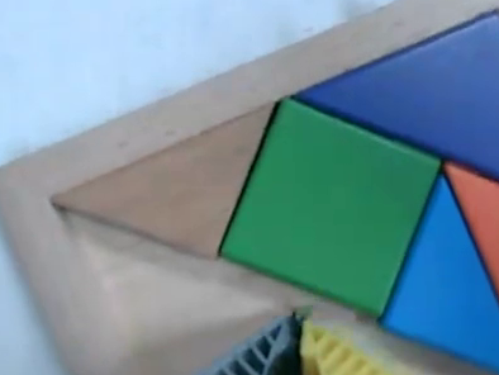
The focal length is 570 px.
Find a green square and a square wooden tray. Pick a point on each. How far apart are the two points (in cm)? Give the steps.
Green square: at (333, 210), depth ≈ 11.9 cm
Square wooden tray: at (246, 94), depth ≈ 12.1 cm
Offset across the image ≈ 3.1 cm
Depth offset = 12.1 - 11.9 = 0.2 cm
Straight-line distance = √(offset across the image² + depth offset²) = √(3.1² + 0.2²) = 3.1 cm
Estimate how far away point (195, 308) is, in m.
0.123
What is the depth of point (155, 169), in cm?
12.1
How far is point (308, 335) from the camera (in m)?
0.113
